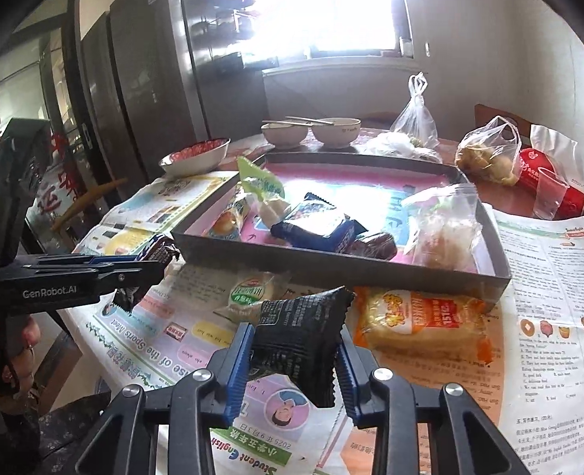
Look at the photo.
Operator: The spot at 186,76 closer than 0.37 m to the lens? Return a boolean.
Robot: False
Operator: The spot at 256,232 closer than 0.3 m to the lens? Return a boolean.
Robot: True
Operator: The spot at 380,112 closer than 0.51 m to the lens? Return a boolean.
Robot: False
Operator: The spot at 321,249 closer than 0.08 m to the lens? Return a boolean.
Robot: False
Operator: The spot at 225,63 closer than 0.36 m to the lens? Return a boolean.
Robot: False
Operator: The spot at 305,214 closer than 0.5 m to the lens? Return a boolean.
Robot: True
